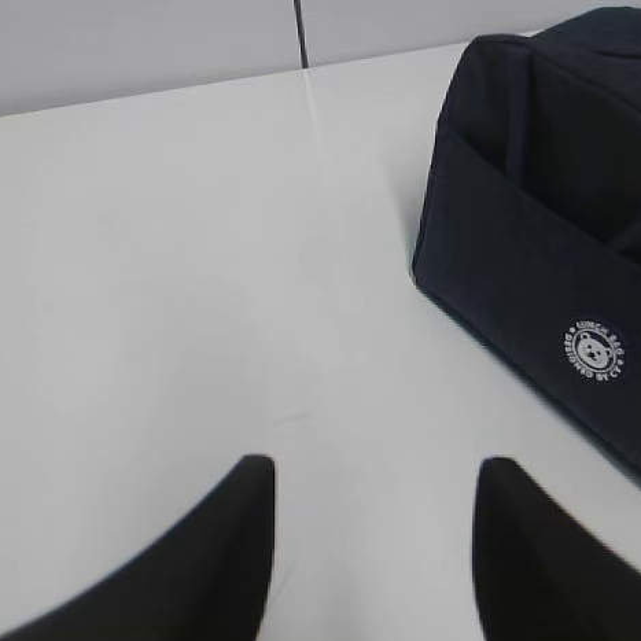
<question>How much further along its pointing direction must the tool tip go to reach the level of the small white round logo near x=595, y=350? No need to be exact.</question>
<answer>Looks like 22 centimeters.</answer>
<question>How far from the tips of my gripper is the bag near x=610, y=232? No need to be exact.</question>
<answer>24 centimeters.</answer>
<question>In this wrist-cam shot, is the small white round logo near x=595, y=350 on the left or the right side of the fingers?</question>
<answer>Right.</answer>
